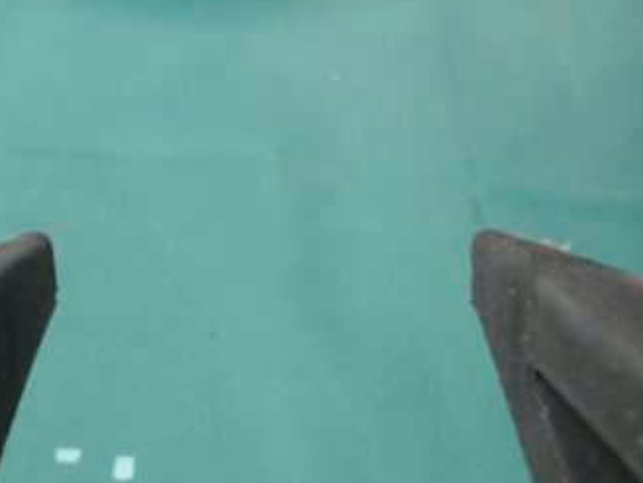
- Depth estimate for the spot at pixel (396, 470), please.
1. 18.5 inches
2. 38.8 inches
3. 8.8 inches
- 1
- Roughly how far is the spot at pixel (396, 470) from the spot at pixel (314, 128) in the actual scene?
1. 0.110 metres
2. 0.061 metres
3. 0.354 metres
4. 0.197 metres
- 4
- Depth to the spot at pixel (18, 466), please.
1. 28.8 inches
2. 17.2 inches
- 2
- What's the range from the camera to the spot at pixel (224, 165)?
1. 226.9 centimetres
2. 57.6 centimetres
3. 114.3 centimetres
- 2
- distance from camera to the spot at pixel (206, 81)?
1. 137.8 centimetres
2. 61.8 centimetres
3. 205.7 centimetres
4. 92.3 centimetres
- 2
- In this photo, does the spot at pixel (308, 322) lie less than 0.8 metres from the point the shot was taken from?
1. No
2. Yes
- 2
